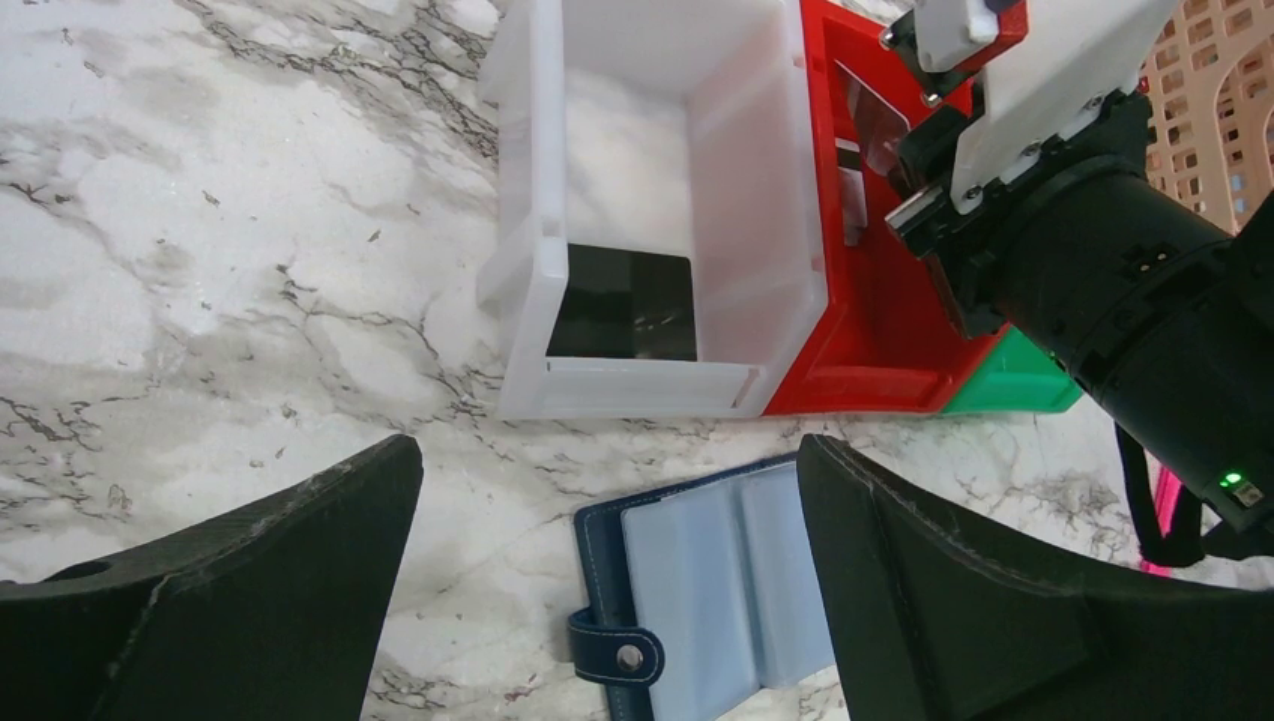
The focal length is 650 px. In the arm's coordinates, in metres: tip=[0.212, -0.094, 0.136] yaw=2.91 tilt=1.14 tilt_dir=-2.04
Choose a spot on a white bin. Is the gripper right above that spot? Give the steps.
White bin: at (648, 90)
Where the gripper would land: (474, 474)
Gap right in the image ≈ 0.075 m
Gap up in the image ≈ 0.191 m
Image right, in the arm's axes = (cos(yaw), sin(yaw)) = (cos(2.91), sin(2.91)) = (-0.973, 0.230)
Image up, in the arm's axes = (-sin(yaw), cos(yaw)) = (-0.230, -0.973)
Move = gap right × image right + gap up × image up = 0.075 × (-0.973, 0.230) + 0.191 × (-0.230, -0.973) = (-0.117, -0.169) m
Goal = tip + move = (0.212, -0.094) + (-0.117, -0.169) = (0.095, -0.263) m
Distance to move = √((-0.117)² + (-0.169)²) = 0.206 m
Lined up (within 0.02 m)? 0.206 ≥ 0.02, so no
